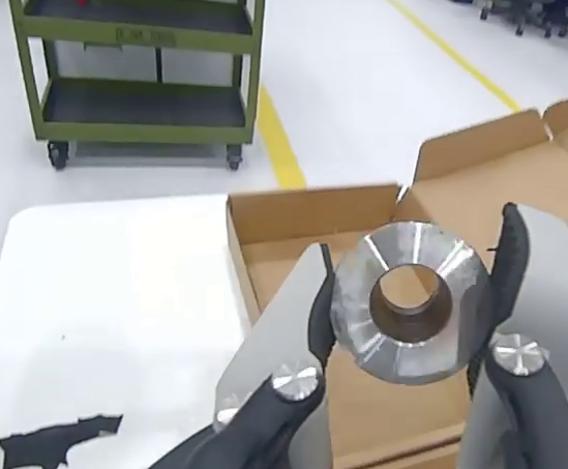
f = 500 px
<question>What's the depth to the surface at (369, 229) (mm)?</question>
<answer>Around 611 mm.</answer>
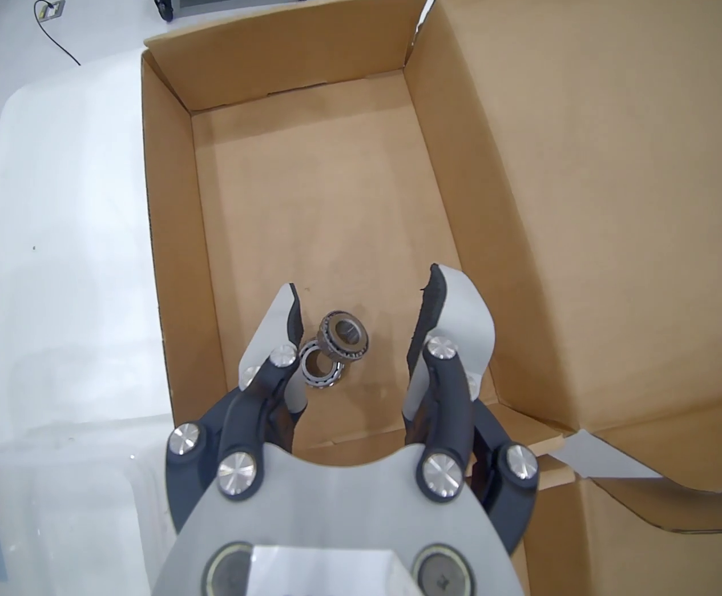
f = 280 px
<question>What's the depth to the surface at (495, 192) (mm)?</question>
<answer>Around 166 mm.</answer>
